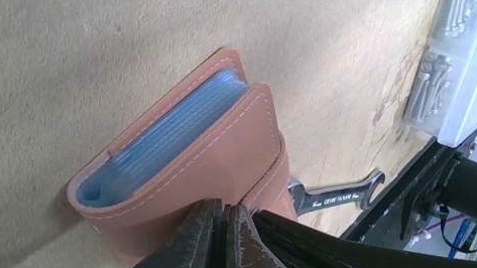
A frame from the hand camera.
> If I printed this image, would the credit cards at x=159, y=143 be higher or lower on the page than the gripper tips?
higher
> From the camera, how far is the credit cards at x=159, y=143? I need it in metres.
0.140
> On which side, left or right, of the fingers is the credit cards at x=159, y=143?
left
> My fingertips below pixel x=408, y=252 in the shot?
no
